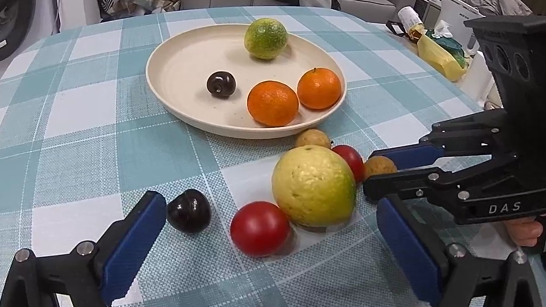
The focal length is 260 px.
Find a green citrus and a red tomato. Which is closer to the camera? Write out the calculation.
Green citrus: at (266, 39), depth ≈ 26.6 cm
Red tomato: at (259, 227), depth ≈ 12.1 cm
Comparison: 12.1 < 26.6
Closer to the camera: red tomato
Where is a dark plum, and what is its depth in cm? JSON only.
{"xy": [189, 209], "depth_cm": 12.7}
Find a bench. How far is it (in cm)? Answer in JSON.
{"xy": [68, 130], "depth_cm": 17.5}
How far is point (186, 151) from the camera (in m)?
0.184
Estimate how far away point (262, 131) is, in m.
0.174
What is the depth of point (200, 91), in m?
0.234
